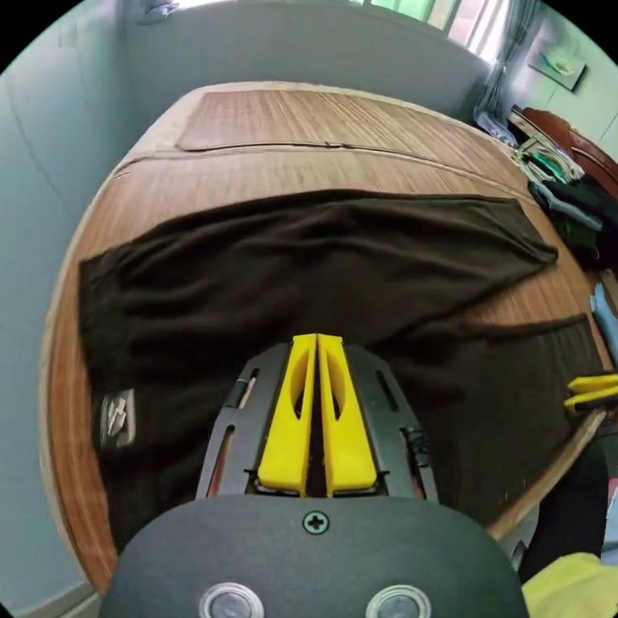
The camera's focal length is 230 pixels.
Q: Judging from the image, how far is pixel (x=248, y=164) from pixel (x=349, y=277)?
[a] 30.7 cm [b] 16.5 cm
A: [a]
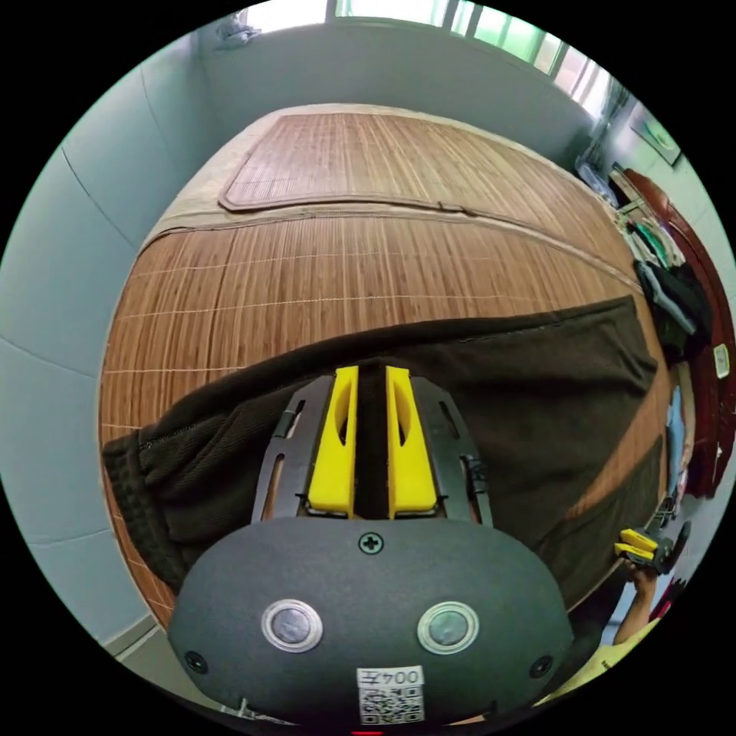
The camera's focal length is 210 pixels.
Q: Judging from the image, how far is pixel (x=199, y=518) from pixel (x=218, y=417)?
[a] 16.7 cm [b] 5.1 cm [c] 9.2 cm [d] 30.2 cm
A: [c]
